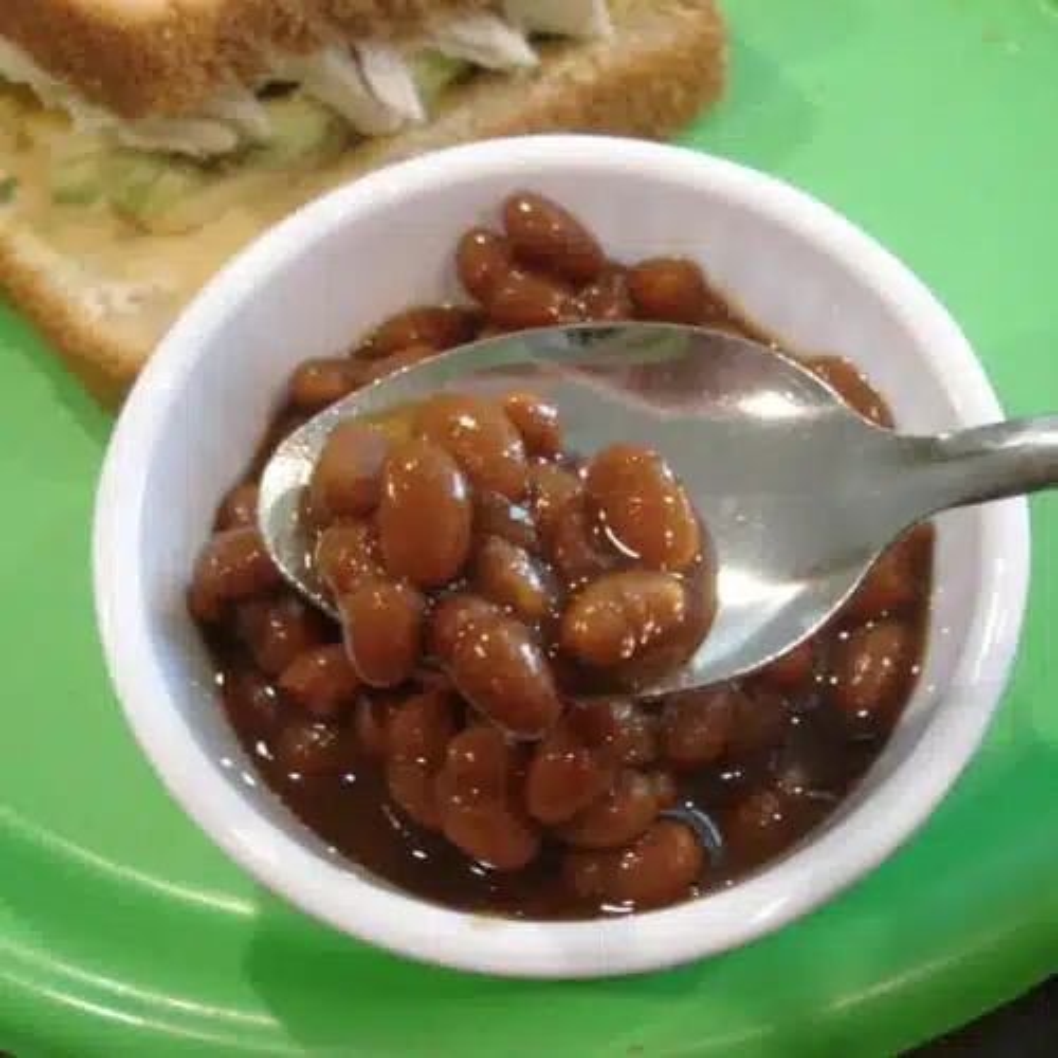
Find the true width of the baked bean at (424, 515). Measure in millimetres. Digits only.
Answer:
8
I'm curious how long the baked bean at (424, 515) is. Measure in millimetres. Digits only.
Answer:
13
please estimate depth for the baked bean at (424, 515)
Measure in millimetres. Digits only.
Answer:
215
